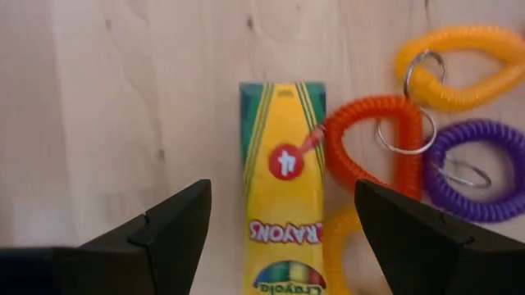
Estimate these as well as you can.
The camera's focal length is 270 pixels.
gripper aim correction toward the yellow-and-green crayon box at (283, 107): Left 0.00m, up 0.03m
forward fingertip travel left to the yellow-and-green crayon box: 0.01m
